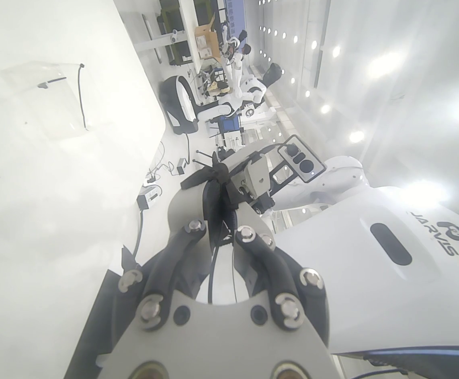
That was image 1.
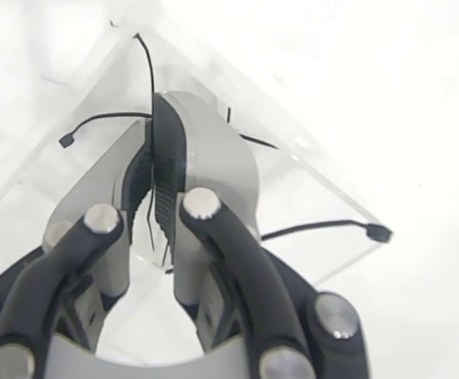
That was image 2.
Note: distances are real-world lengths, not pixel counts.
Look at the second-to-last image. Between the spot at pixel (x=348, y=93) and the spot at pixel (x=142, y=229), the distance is 17.0 feet.
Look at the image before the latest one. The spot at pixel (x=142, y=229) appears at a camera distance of 4.9 feet.
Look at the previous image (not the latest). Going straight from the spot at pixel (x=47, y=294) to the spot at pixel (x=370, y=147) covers 17.1 feet.
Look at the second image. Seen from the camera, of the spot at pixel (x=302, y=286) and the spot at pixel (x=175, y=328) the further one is the spot at pixel (x=175, y=328).
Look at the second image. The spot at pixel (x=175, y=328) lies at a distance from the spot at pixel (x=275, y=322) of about 0.5 feet.
